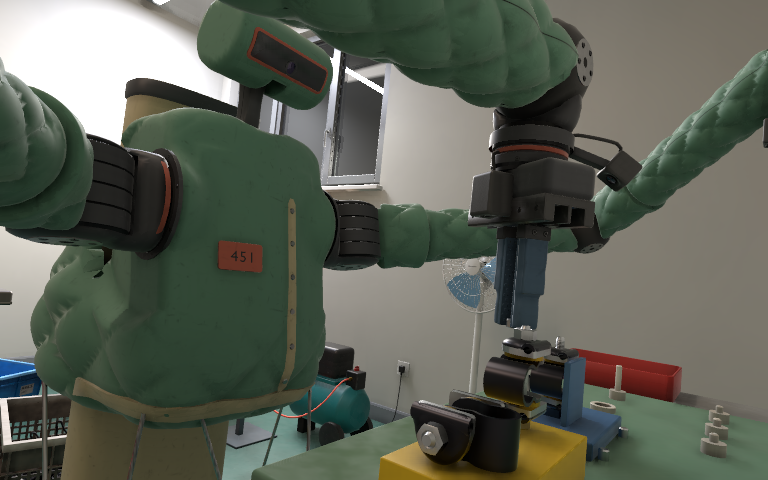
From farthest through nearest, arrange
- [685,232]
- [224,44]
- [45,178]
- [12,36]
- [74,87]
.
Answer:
[74,87] > [12,36] > [685,232] > [224,44] > [45,178]

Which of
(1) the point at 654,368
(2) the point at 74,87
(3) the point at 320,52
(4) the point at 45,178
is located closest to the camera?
(4) the point at 45,178

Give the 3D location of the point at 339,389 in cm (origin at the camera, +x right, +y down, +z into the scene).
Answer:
(-22.9, 76.8, 241.8)

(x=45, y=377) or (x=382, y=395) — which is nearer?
(x=45, y=377)

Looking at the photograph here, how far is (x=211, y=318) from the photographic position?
25.22 inches

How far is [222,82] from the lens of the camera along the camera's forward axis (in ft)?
14.33

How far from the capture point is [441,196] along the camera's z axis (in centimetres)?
281.8

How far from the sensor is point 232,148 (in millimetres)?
700

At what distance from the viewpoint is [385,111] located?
3234mm

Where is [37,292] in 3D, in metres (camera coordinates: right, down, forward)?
(-2.420, 0.367, 3.287)

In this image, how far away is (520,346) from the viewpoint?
12.32 inches

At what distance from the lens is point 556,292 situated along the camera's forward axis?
7.727 feet

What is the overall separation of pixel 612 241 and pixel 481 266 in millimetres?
658

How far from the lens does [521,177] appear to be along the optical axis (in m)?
0.37

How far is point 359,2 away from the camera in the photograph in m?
0.22

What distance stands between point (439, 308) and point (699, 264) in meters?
1.29

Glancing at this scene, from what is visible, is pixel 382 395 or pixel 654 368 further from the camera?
pixel 382 395

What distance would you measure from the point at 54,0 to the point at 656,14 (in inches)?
149.55

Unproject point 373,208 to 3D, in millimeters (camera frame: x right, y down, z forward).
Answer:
(-21, -62, 923)

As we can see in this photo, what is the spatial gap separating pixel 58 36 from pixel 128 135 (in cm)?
345.2

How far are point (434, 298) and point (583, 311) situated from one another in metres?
0.83

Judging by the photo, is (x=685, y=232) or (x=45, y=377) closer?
(x=45, y=377)

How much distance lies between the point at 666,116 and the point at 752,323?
95.3cm
